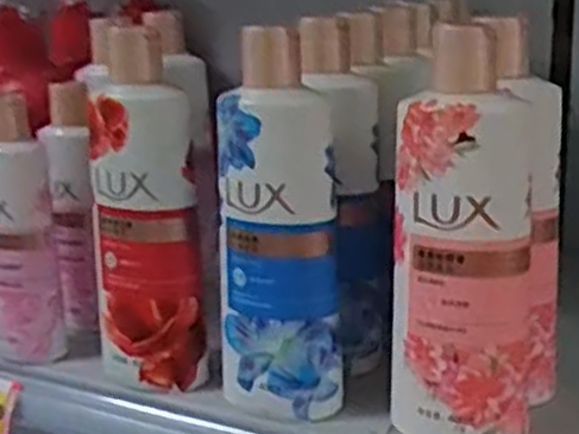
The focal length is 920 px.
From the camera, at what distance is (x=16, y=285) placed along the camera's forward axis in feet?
1.904

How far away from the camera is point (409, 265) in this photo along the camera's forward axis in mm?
462

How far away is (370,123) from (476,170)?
112mm

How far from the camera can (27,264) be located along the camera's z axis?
576 millimetres

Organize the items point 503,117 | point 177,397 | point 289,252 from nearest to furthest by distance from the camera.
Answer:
1. point 503,117
2. point 289,252
3. point 177,397

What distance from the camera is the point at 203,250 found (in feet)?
1.750

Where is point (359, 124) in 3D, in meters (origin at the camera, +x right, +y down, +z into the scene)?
(0.040, -0.053, 0.527)

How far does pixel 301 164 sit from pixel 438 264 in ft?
0.278

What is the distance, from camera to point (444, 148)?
17.11 inches

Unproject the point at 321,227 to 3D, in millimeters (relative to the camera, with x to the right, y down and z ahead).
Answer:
(17, 6, 486)

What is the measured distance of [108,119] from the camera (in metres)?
0.509

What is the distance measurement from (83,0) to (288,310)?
1.353 feet

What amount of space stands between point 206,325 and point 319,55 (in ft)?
0.559

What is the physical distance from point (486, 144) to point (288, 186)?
4.00 inches

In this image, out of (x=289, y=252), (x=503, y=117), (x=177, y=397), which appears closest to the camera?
(x=503, y=117)

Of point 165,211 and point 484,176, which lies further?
point 165,211

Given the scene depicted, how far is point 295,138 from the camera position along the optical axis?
1.510 ft

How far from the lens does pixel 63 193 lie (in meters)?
0.598

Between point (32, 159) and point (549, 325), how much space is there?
0.321 m

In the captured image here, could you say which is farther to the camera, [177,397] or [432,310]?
[177,397]

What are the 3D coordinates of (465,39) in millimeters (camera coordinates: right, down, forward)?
(81, -81, 427)

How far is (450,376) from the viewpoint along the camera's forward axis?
1.515ft

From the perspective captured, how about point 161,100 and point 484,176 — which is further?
point 161,100
